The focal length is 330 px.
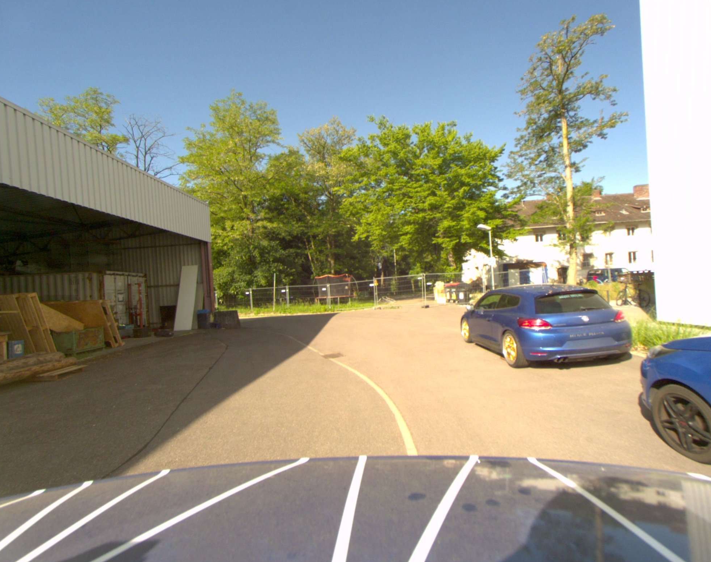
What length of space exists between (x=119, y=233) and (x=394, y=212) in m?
16.3

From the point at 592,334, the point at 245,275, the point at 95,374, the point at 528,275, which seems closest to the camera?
the point at 592,334

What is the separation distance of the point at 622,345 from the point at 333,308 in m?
19.1

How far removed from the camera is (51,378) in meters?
6.38

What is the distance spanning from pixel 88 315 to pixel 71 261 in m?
6.84

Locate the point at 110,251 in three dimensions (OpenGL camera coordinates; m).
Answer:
(-10.95, 1.29, -15.18)

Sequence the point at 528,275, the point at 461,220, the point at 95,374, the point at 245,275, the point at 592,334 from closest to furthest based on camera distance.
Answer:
the point at 592,334 → the point at 95,374 → the point at 461,220 → the point at 245,275 → the point at 528,275

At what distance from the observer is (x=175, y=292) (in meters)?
15.4

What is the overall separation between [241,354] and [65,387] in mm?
3551

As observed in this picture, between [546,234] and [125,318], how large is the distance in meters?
42.4

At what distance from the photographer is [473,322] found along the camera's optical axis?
24.0 feet

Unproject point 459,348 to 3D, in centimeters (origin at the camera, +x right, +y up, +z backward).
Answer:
(250, -158, -762)

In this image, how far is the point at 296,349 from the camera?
9.84 metres

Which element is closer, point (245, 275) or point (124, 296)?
point (124, 296)

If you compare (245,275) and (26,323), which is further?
(245,275)

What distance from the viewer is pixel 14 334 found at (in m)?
7.80

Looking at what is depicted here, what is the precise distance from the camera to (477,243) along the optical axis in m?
26.1

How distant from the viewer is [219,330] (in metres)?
14.4

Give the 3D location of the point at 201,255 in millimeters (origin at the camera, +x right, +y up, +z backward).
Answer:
(-6824, 1117, -15072)

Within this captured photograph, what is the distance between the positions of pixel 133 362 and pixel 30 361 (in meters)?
1.98

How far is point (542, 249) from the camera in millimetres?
39529

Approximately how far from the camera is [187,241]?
15.3m

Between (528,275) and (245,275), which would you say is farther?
(528,275)
